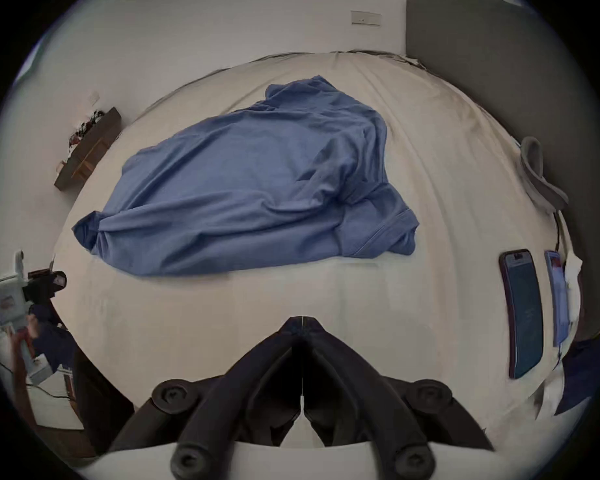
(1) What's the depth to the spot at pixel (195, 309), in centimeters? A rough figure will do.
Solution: About 17 cm.
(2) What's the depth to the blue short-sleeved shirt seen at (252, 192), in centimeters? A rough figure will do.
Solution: About 21 cm.
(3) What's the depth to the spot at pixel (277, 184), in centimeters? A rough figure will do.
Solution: About 22 cm.
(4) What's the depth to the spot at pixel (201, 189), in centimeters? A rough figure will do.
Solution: About 24 cm.
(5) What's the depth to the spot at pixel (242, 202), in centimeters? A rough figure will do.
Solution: About 20 cm.
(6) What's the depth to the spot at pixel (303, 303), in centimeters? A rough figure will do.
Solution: About 16 cm.
